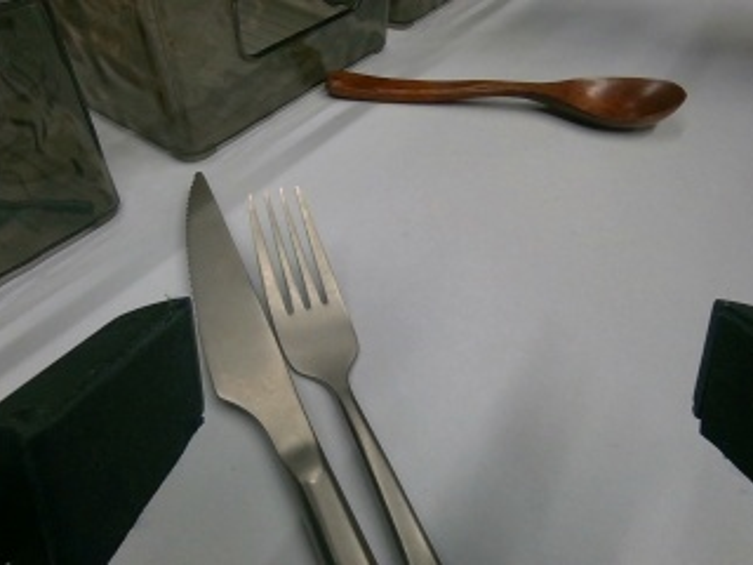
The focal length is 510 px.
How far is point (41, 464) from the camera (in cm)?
5.1
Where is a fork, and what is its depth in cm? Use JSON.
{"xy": [314, 326], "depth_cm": 16.6}
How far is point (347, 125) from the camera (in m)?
0.241
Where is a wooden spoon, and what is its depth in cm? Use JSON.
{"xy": [622, 102], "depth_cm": 25.7}
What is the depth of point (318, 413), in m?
0.149
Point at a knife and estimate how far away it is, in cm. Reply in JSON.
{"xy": [241, 351], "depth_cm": 15.3}
